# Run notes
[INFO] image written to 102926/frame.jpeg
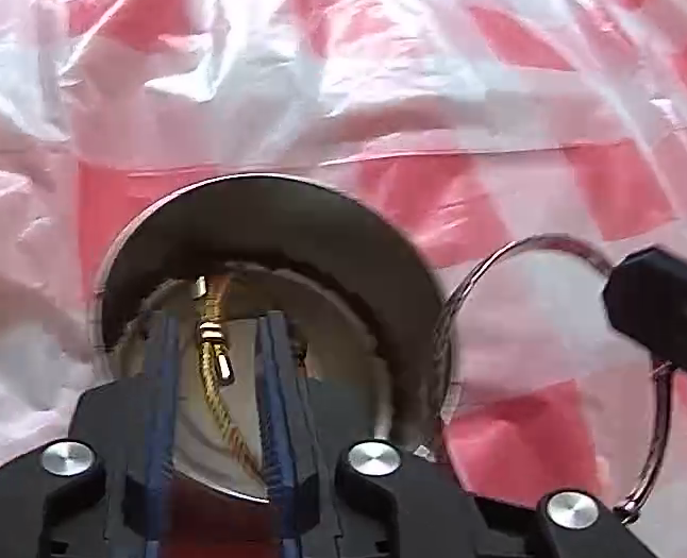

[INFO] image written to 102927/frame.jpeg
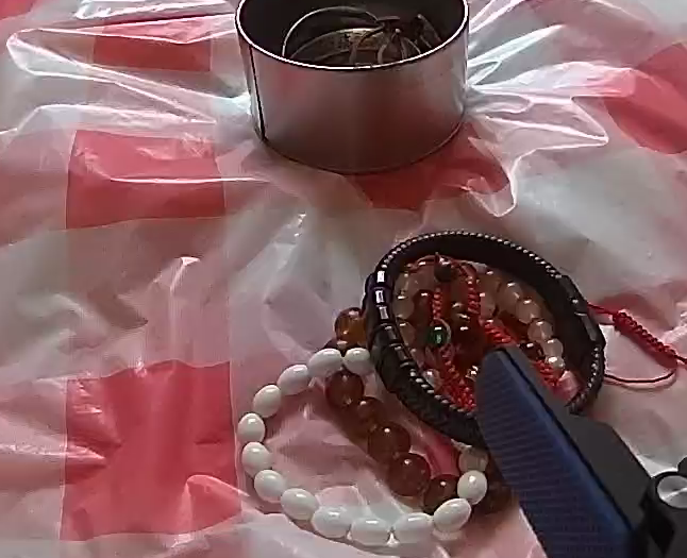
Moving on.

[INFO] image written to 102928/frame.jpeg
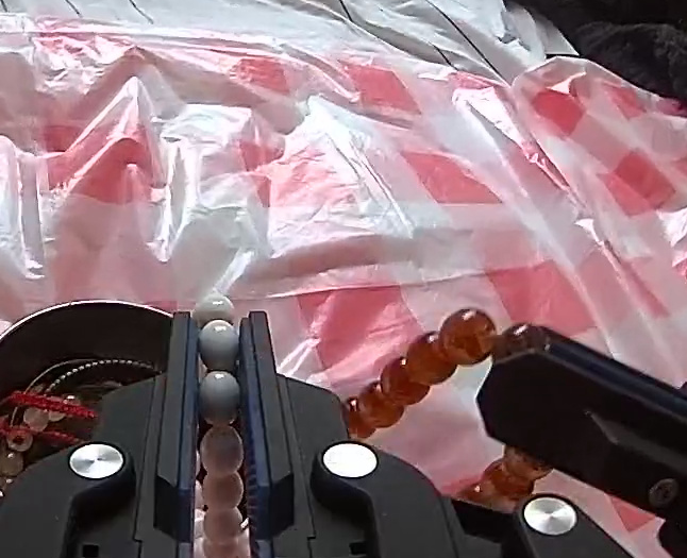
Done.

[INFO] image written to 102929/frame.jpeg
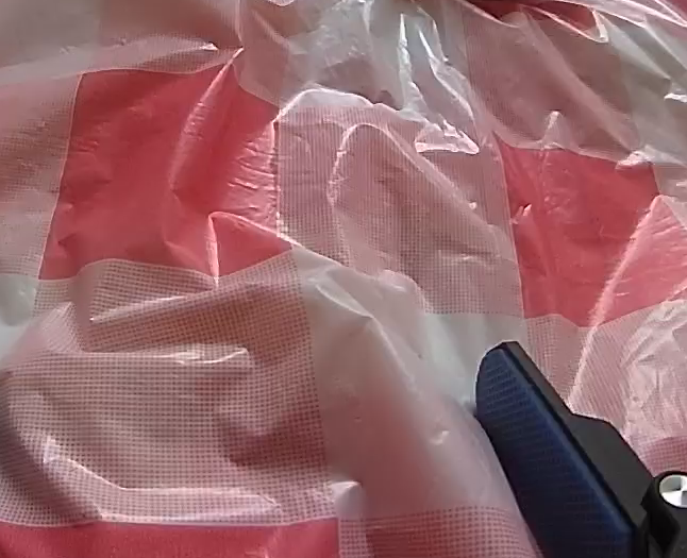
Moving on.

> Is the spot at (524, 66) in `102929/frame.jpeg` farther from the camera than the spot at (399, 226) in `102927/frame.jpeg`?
No.
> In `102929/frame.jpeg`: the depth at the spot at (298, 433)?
10.0 centimetres.
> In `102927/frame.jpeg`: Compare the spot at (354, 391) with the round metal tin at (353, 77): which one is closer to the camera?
The spot at (354, 391).
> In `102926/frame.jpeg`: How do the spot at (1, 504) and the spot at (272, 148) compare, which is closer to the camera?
The spot at (1, 504).
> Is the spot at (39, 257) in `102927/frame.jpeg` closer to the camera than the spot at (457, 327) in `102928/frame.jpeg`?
No.
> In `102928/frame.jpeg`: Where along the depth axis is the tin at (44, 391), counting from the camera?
19.3 centimetres.
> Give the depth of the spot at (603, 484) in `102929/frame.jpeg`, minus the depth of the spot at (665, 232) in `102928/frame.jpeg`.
-38.5 centimetres.
